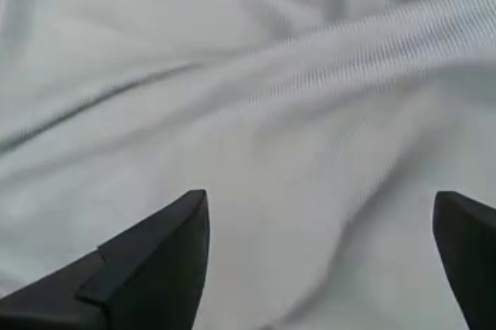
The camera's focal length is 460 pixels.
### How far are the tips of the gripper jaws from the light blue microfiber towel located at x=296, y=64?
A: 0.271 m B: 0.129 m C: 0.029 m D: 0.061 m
D

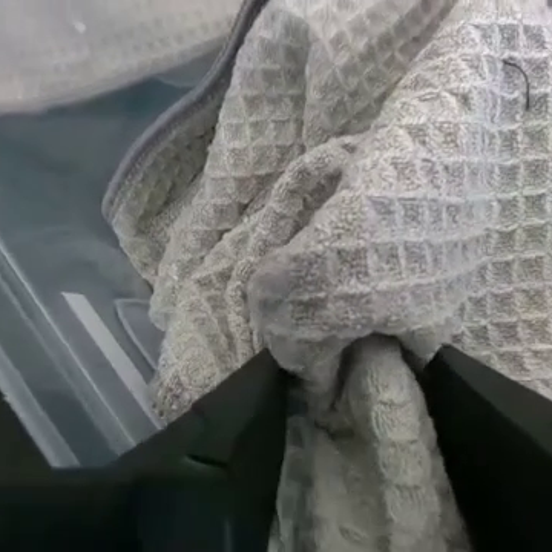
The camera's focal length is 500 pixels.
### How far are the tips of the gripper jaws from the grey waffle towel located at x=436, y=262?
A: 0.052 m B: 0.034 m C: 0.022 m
B

